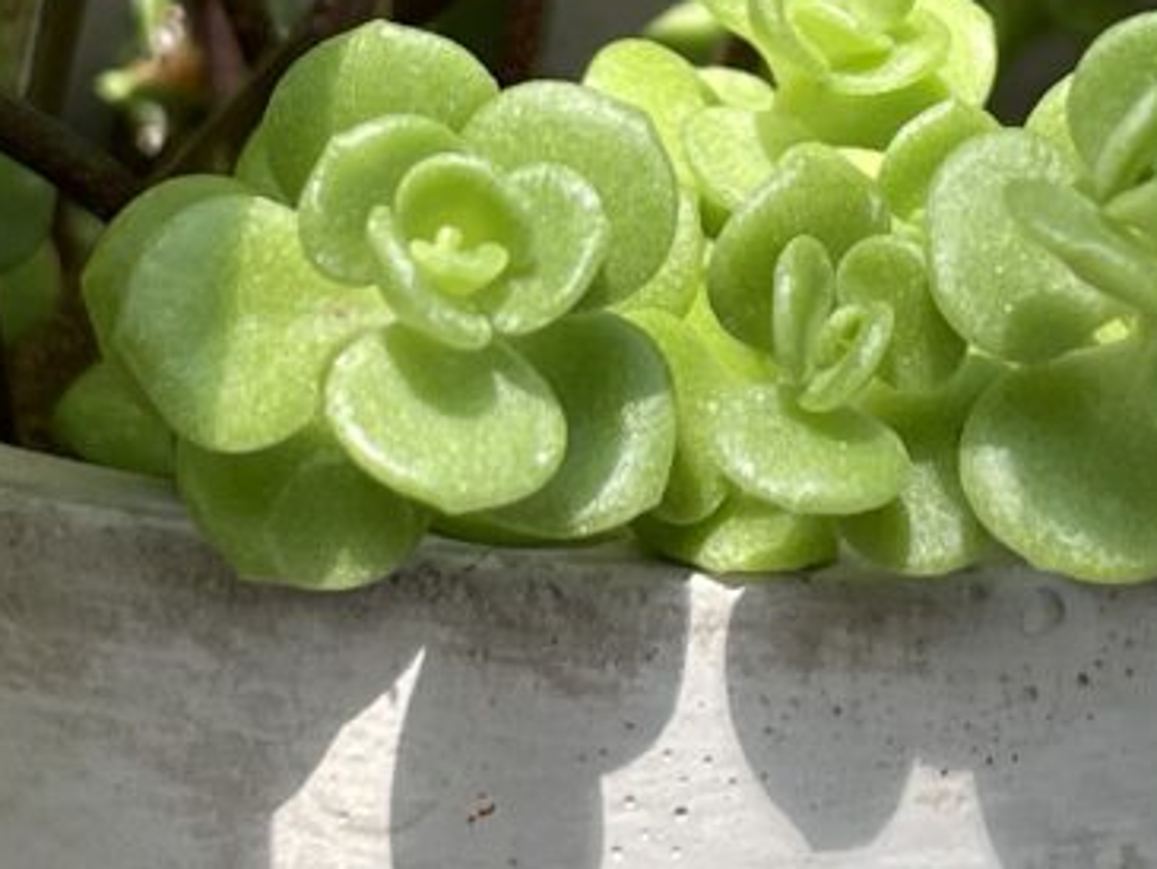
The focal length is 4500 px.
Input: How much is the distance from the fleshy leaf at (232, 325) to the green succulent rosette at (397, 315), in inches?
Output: 0.4
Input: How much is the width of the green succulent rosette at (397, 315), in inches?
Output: 1.4
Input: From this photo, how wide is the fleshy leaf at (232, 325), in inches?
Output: 0.5
